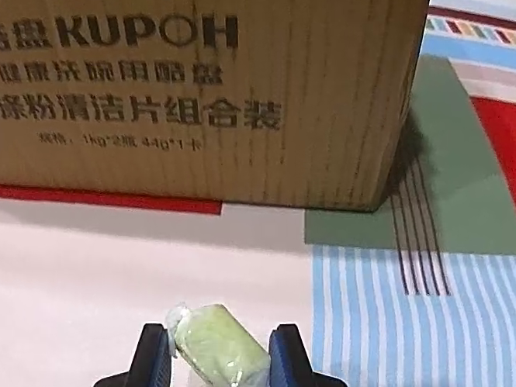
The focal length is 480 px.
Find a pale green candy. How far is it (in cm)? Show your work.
Location: (209, 338)
Endpoints: (195, 371), (244, 328)
Size in pixels = sqrt((244 - 195)^2 + (371 - 328)^2) = 65 px
Real size ≈ 1.7 cm
Depth = focal length * real size / size in pixels = 480 * 1.7 / 65 = 12.6 cm
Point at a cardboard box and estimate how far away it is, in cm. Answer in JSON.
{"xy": [201, 12], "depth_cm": 14.4}
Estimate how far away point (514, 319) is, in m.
0.165
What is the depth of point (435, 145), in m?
0.242
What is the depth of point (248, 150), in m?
0.188
